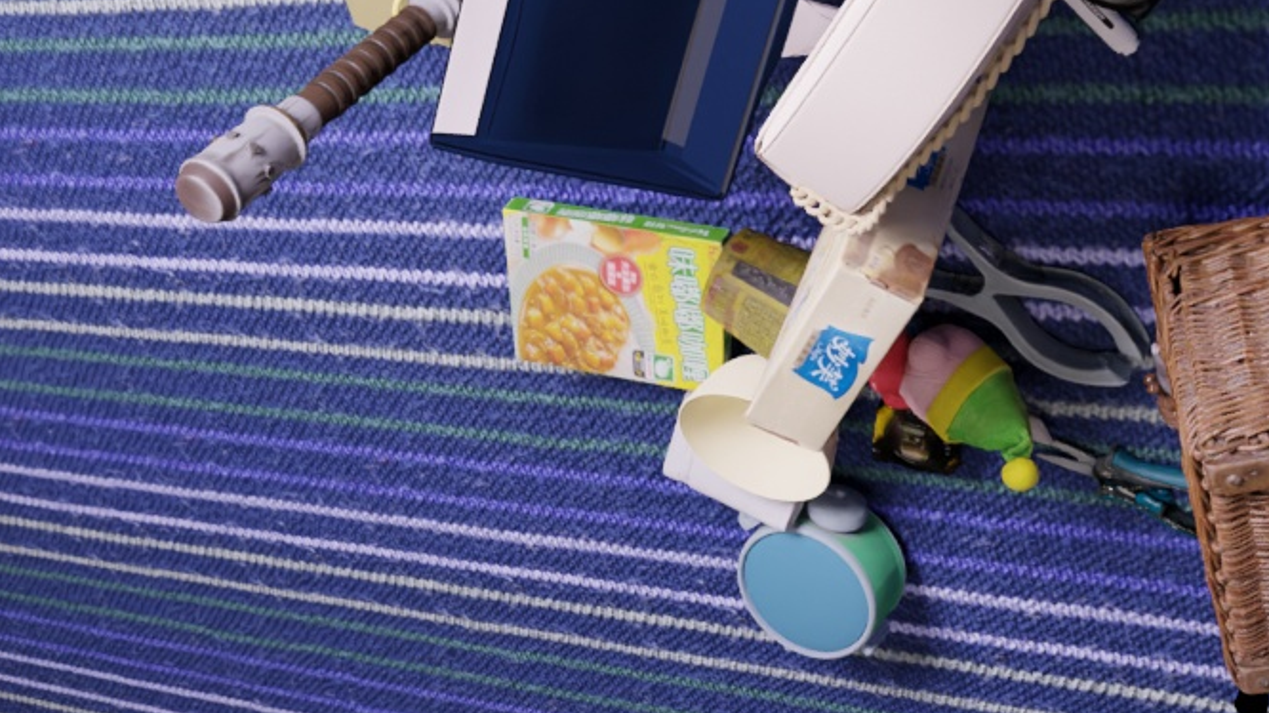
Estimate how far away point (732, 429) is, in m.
1.224
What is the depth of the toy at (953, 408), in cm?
118.7
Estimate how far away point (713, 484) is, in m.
1.317
